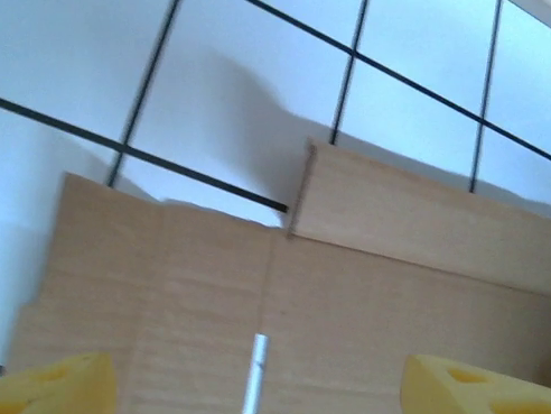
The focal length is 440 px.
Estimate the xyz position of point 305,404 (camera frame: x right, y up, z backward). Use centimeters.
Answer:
(1.4, -9.5, -21.2)

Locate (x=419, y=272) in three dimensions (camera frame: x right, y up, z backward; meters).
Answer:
(0.080, -0.036, -0.252)

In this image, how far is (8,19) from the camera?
181 mm

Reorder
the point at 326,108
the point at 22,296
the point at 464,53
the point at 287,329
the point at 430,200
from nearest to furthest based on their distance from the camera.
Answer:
the point at 22,296
the point at 287,329
the point at 326,108
the point at 430,200
the point at 464,53

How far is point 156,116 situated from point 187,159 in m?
0.025

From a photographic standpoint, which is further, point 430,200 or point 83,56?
point 430,200

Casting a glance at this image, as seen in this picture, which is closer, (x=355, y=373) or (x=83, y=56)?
(x=83, y=56)

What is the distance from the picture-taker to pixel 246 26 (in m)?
0.228

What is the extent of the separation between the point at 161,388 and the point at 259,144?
0.122 m

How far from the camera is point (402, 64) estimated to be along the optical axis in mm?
268

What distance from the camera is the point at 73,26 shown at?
0.629 feet

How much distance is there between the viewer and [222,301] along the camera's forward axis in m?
0.202

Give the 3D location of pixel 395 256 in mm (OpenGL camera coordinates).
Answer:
(66, -27, -246)

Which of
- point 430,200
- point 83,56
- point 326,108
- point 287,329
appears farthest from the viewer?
point 430,200

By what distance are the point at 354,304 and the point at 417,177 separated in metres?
0.084

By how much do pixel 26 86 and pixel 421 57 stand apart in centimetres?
22.0

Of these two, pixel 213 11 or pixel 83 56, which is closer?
pixel 83 56

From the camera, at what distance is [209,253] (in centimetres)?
20.3

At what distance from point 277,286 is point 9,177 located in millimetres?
127

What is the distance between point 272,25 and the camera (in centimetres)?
23.5

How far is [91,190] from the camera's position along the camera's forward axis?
0.185 m

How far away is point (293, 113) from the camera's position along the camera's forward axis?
23.2 cm

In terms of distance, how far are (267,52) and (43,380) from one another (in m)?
0.195
